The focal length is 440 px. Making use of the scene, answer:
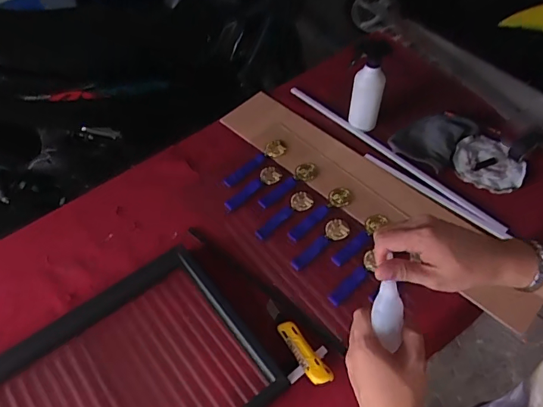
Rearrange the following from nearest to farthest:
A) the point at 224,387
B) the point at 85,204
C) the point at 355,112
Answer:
the point at 224,387 → the point at 85,204 → the point at 355,112

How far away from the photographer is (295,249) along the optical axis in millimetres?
894

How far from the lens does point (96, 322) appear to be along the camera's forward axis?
0.842 m

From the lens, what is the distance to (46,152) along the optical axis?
1468mm

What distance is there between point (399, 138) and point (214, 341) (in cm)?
63.9

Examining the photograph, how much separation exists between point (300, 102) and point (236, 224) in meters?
0.420

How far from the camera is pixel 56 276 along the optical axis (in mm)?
886

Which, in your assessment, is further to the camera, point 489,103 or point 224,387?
point 489,103

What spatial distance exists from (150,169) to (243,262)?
0.323 meters

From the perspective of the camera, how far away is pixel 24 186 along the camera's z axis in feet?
5.226

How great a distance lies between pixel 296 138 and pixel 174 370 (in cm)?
57.9

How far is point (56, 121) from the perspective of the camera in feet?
4.594

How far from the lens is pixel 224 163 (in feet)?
3.431

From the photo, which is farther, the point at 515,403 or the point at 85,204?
the point at 85,204

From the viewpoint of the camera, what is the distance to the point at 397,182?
0.974 meters

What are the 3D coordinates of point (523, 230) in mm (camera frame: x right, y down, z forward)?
(522, 56, 919)

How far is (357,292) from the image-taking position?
2.690 ft

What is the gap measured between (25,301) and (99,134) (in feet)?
2.470

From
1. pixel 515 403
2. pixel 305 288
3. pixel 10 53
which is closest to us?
pixel 515 403

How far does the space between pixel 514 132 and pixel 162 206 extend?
82.6cm

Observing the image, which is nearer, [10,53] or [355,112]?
[355,112]

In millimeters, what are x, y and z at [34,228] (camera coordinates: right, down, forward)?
(-496, 52, 926)

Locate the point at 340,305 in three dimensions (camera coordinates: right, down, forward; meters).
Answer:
(0.126, 0.186, 0.808)
